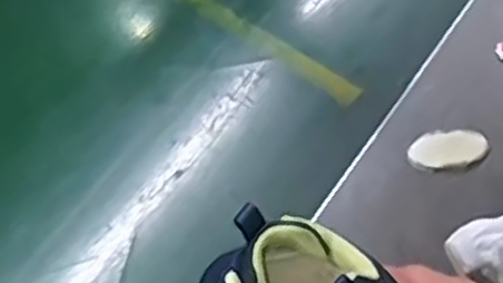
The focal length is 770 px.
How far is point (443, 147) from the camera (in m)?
0.59
